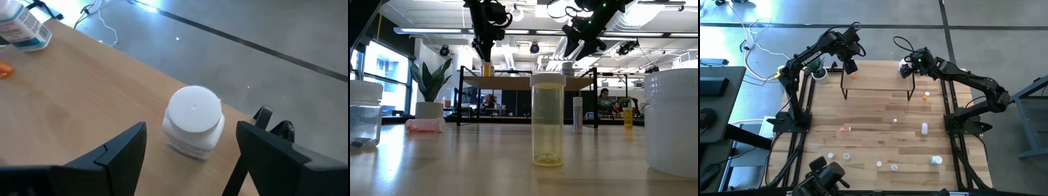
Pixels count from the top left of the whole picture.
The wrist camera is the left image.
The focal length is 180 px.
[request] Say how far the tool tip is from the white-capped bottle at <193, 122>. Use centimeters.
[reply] roughly 1.3 centimetres
